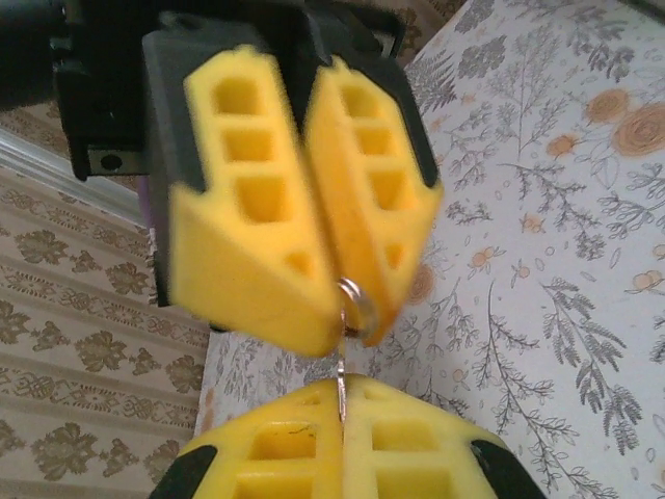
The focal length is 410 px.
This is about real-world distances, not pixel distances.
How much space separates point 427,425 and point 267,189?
0.052m

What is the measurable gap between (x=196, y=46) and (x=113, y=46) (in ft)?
0.103

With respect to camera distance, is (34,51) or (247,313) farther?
(34,51)

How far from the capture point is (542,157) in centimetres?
32.2

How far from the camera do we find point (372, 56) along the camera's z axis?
0.336ft

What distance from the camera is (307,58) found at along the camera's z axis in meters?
0.103

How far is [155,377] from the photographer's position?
63.9 cm

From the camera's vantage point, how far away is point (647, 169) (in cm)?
25.4

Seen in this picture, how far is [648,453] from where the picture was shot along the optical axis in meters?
0.198

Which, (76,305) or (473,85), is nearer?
(473,85)

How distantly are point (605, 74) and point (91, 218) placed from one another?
0.776 meters

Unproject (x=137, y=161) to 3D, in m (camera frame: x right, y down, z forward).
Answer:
(-0.064, -0.028, 0.129)

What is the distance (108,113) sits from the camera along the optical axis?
110 mm

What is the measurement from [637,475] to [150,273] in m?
0.737

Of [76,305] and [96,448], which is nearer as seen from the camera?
[96,448]

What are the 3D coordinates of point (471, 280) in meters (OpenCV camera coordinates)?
(0.109, 0.024, 0.327)

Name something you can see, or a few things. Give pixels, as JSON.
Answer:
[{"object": "key", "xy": [342, 375]}]

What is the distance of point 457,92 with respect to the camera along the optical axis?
45.0 cm
